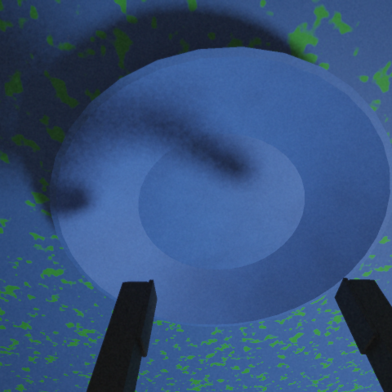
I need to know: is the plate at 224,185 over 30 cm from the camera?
No

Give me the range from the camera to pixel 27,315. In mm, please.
224

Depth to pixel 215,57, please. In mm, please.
93

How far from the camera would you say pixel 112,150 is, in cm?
12.4

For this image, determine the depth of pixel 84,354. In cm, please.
26.1

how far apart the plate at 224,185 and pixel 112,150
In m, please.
0.063

